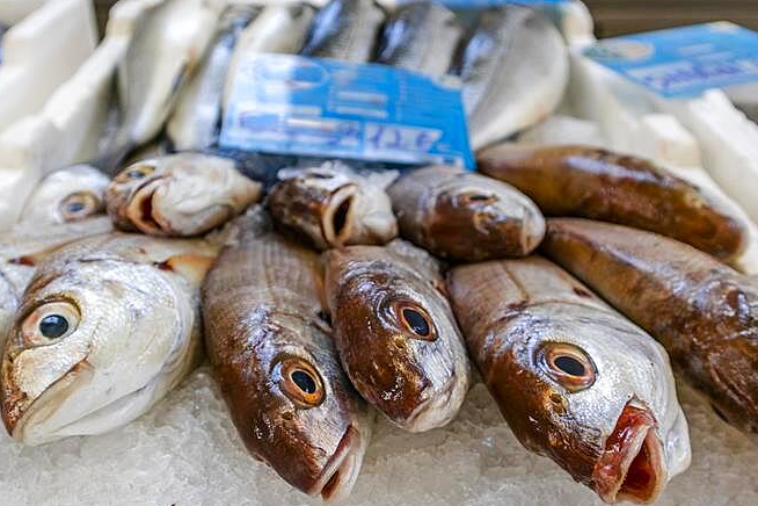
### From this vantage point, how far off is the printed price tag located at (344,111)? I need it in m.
0.618 metres

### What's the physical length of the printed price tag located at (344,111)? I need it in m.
0.148 metres

